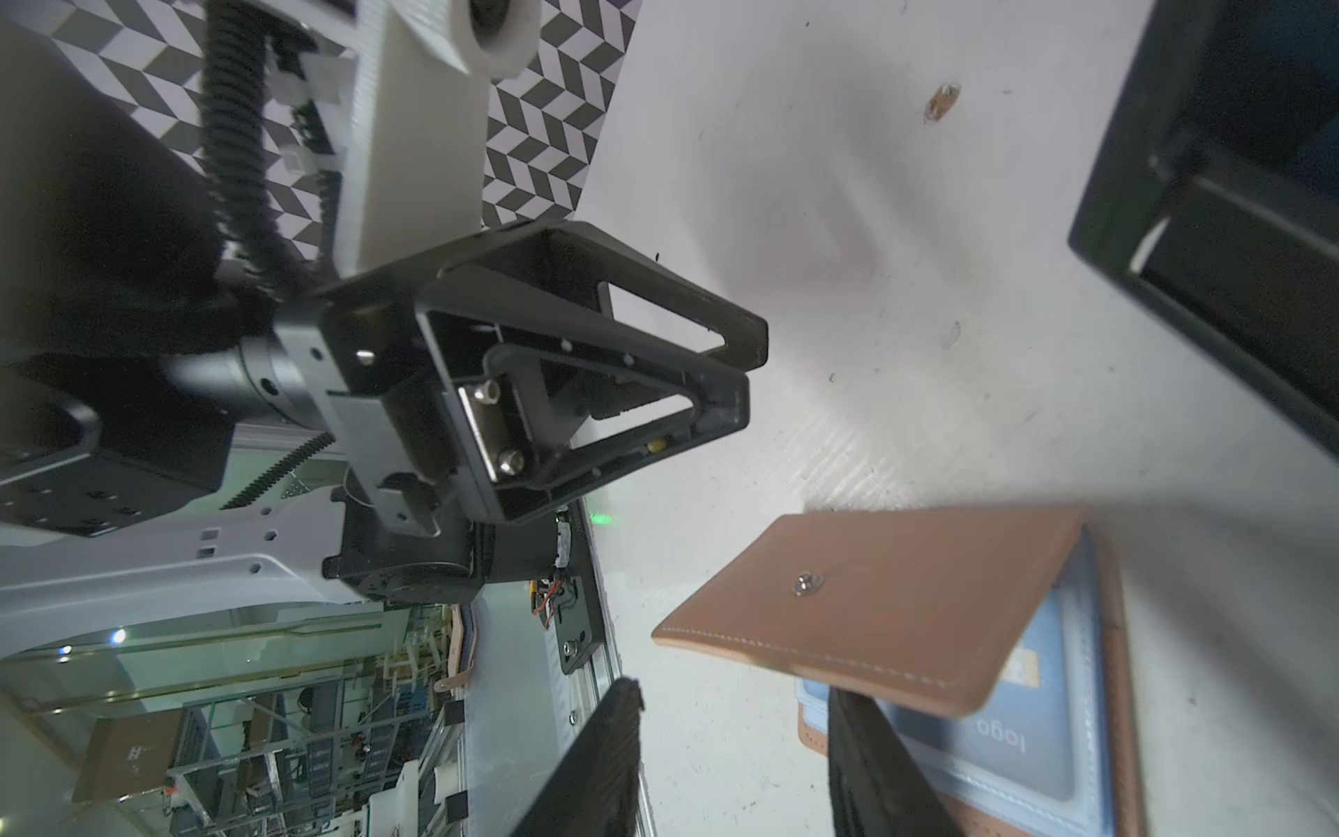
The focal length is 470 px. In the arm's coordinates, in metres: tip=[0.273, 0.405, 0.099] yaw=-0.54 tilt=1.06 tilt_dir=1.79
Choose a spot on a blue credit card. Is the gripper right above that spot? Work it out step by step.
Blue credit card: at (1015, 732)
Spot straight below the gripper: (753, 683)
Offset right in the picture ≈ 0.029 m
Offset up in the picture ≈ -0.016 m
Picture right, in the arm's axes = (cos(yaw), sin(yaw)) = (cos(-0.54), sin(-0.54)) = (0.858, -0.514)
Picture up, in the arm's axes = (-sin(yaw), cos(yaw)) = (0.514, 0.858)
Move = offset right × picture right + offset up × picture up = 0.029 × (0.858, -0.514) + (-0.016) × (0.514, 0.858) = (0.017, -0.029) m
Target = tip + move = (0.273, 0.405) + (0.017, -0.029) = (0.290, 0.376) m
Length of the move = √(0.017² + (-0.029)²) = 0.034 m
Lined up (within 0.02 m)? 0.034 ≥ 0.02, so no
